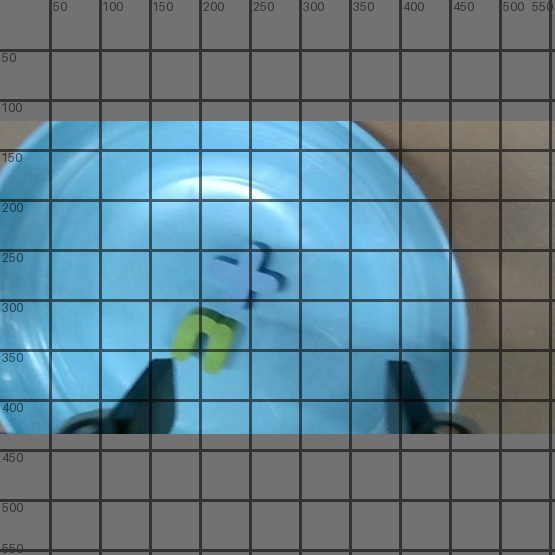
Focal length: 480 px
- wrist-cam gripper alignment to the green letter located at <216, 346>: Left by 29 millimetres; up by 3 millimetres.
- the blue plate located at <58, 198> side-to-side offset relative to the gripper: Left by 92 millimetres.
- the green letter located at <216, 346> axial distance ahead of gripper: 38 millimetres.
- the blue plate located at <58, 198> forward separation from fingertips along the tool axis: 36 millimetres.
